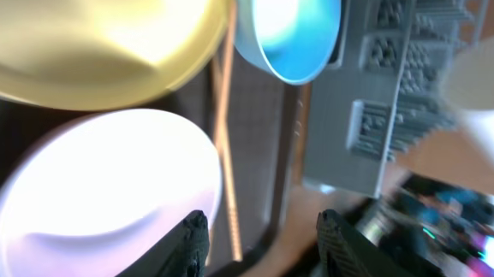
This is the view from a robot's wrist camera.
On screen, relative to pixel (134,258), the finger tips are higher.
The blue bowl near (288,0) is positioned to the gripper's right.
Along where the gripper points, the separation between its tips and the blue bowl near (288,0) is 22.4 centimetres.
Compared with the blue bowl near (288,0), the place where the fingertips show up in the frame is lower.
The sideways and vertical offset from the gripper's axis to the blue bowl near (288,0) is 2.7 centimetres right and 6.4 centimetres up.
